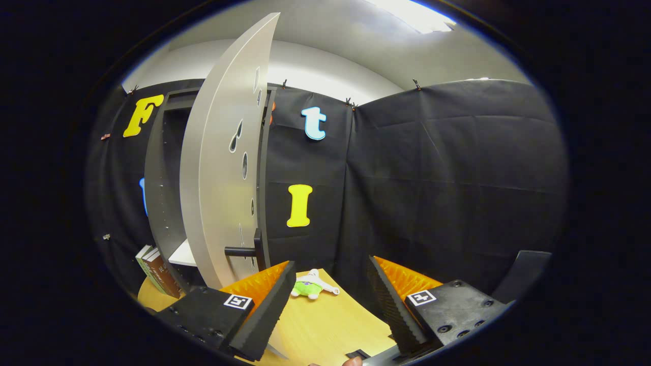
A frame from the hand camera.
Straight-line distance, pixel (408, 210) to pixel (338, 303)? I need it in mm. Roughly is fine. Write numbers in words.
five hundred sixty millimetres
Figure out whether pixel (338, 303) or pixel (308, 211) is nearer the camera.
pixel (338, 303)
the depth at pixel (275, 112)? I need it in mm. Roughly is fine. Write numbers in words.
eight hundred seventy-seven millimetres
distance camera pixel (455, 136)
I need it in mm. Roughly is fine. Write numbers in words.
five hundred fifteen millimetres
Roughly how much farther back than pixel (408, 210) is pixel (353, 237)? I need it in mm. Roughly is fine. Write numbers in words.
three hundred twenty-one millimetres
What's the depth of pixel (353, 67) in this frame? I need it in mm. Roughly is fine. Write numbers in words.
one thousand two hundred nine millimetres
